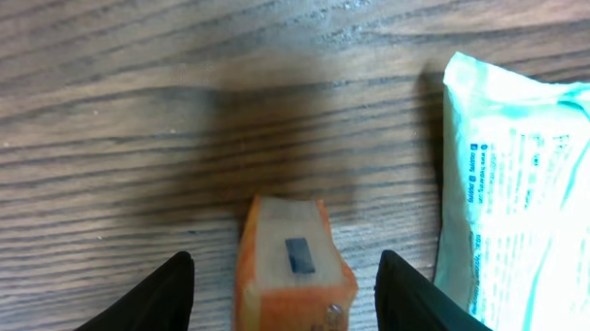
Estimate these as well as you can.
### Is the TCP nearer the orange snack packet or the teal wipes pack? Use a full sentence.
Of the teal wipes pack and the orange snack packet, the fingertips are closer to the orange snack packet.

